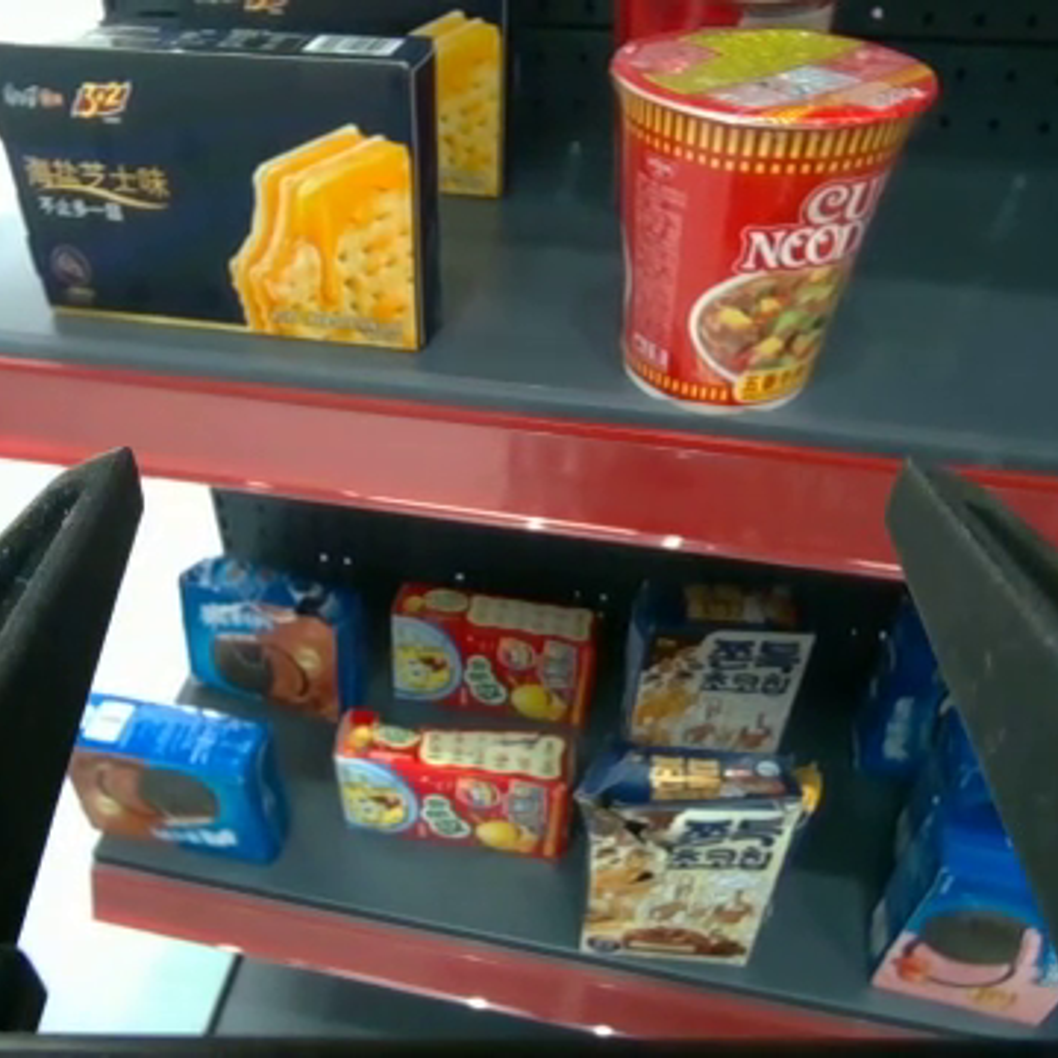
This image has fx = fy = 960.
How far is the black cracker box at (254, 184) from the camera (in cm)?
31.9
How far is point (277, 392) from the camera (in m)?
0.302
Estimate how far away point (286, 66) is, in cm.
28.7
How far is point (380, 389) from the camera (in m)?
0.299
